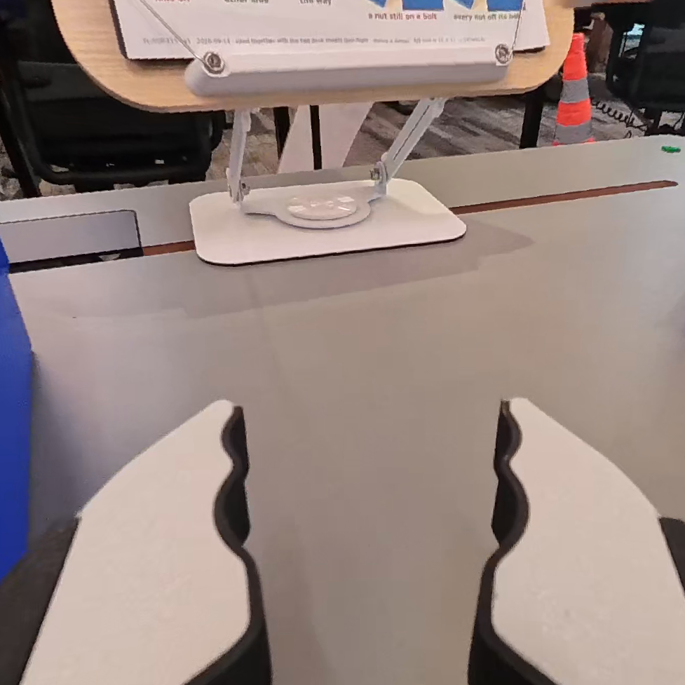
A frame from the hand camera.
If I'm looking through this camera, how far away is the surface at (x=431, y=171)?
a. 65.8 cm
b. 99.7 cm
a.

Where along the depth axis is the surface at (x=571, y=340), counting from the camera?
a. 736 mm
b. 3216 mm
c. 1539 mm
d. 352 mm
d.

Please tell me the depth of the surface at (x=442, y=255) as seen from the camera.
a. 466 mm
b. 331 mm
a.

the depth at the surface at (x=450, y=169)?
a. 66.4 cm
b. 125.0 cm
a.

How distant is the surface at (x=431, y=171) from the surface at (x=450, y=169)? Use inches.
0.9 in

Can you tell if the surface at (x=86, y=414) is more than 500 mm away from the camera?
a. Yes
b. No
b.

